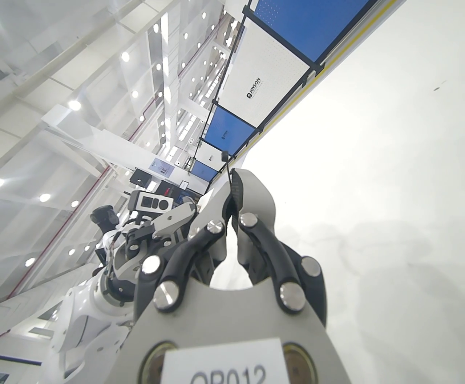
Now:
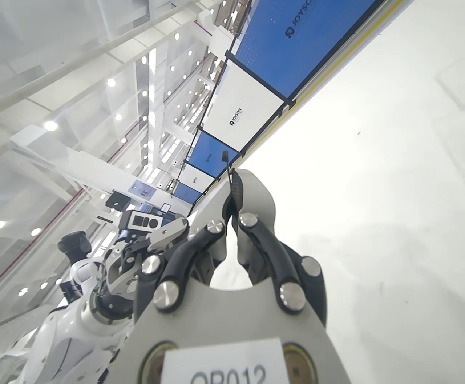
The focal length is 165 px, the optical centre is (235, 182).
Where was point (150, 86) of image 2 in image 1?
[164, 58]
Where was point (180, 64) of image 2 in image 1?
[193, 30]
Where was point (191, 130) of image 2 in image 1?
[207, 105]
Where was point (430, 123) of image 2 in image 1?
out of view
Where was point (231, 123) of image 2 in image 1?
[248, 95]
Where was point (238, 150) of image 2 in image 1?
[255, 126]
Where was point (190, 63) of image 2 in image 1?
[204, 28]
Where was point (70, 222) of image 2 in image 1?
[102, 196]
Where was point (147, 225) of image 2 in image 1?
[157, 206]
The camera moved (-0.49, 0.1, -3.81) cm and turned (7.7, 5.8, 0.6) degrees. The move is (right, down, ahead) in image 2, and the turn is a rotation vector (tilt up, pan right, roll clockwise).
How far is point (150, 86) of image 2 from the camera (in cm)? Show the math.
Same point in image 1: (164, 58)
Lens distortion: small
With the camera's turn undone = (164, 58) rotated by (-7.7, -5.8, -0.6) degrees = (149, 86)
Shift in x = 149 - 150 = -1 px, too small to triangulate
Depth ≈ 536.1 cm
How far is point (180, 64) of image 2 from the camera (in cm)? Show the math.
Same point in image 1: (193, 30)
Lens distortion: small
With the camera's turn undone = (193, 30) rotated by (-7.7, -5.8, -0.6) degrees = (179, 63)
Shift in x = 179 - 180 = -1 px, too small to triangulate
Depth ≈ 600.2 cm
